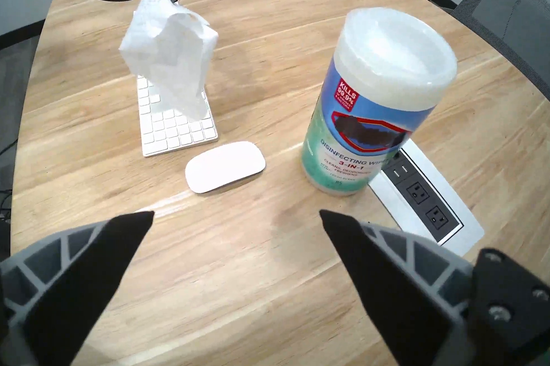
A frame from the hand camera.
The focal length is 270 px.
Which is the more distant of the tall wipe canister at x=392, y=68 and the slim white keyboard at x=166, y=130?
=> The slim white keyboard
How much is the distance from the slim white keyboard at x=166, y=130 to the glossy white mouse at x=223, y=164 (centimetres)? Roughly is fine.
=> 11 centimetres
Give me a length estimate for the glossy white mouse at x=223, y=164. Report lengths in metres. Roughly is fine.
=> 0.11 metres
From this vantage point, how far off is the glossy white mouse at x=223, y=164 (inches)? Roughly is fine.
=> 15 inches
